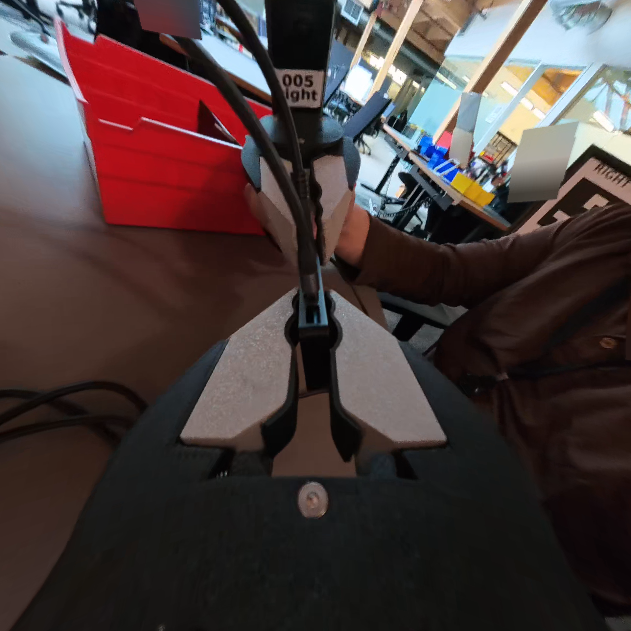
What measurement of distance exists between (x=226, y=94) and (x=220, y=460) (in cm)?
9.8

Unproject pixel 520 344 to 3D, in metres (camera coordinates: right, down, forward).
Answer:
(0.272, 0.039, 0.351)

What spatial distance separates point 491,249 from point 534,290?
0.318 feet

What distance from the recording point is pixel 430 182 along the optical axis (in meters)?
2.331

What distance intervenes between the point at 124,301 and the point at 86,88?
0.289 m

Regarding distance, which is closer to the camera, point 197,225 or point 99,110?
point 197,225

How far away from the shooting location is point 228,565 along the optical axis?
4.2cm

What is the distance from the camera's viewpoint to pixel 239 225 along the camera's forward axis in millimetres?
323

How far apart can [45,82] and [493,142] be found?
6253 millimetres

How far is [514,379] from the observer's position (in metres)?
0.346

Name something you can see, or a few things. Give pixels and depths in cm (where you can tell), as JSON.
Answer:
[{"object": "slim black USB hub", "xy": [313, 341], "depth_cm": 9.6}, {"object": "black USB cable", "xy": [264, 139]}, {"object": "brown table", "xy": [102, 290], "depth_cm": 20.6}, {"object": "red bin", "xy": [164, 164], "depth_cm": 22.8}]

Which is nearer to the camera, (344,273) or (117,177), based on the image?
(117,177)

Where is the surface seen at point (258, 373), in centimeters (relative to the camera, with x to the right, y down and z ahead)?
(-1.8, 1.8, 8.2)

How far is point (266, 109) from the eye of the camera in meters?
0.418

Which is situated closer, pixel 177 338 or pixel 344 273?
pixel 177 338

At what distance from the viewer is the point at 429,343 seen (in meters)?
1.787

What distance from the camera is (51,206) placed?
23.7 centimetres

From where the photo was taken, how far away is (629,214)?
1.060 feet
